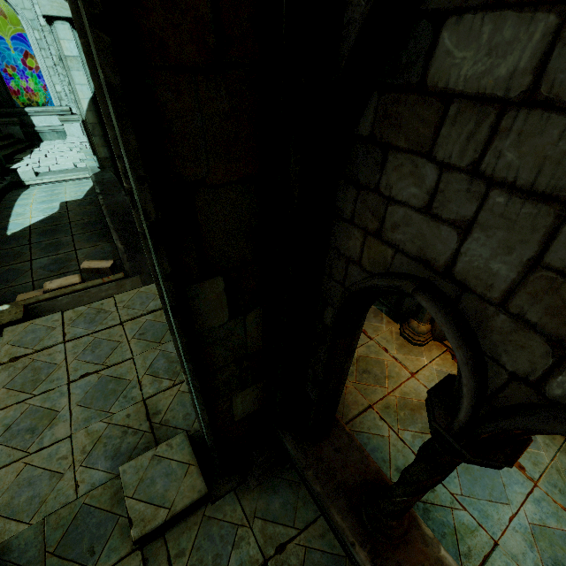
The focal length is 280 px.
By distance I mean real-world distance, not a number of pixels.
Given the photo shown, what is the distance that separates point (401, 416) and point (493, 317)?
355 cm

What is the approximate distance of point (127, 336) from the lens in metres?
5.05

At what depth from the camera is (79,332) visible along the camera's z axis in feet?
16.6

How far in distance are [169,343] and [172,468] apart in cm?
206

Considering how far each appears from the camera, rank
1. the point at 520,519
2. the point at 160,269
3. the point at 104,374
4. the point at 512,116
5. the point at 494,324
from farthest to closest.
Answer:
the point at 104,374 → the point at 520,519 → the point at 160,269 → the point at 494,324 → the point at 512,116

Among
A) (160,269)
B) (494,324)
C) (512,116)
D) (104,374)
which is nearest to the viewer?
(512,116)

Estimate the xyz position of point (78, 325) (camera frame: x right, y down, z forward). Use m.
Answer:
(-3.76, 0.77, 5.20)

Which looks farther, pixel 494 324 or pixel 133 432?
pixel 133 432

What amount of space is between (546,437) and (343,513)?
3.41 meters

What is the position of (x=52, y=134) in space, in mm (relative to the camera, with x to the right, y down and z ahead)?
(-12179, -7831, 14961)

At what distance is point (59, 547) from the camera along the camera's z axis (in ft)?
9.30

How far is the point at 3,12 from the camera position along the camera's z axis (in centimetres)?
1720

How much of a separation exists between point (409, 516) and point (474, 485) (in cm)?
160

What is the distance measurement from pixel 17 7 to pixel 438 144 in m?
20.4

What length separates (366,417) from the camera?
4.10 meters

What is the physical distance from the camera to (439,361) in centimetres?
494

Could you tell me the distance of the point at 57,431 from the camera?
3756 mm

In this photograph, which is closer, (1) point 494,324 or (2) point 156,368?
(1) point 494,324

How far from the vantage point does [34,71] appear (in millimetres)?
19141

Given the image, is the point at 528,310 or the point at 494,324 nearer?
the point at 528,310

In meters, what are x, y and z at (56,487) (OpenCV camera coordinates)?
(-2.62, 2.36, 3.26)

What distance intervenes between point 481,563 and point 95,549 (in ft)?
13.0

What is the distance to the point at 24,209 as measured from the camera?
340 inches
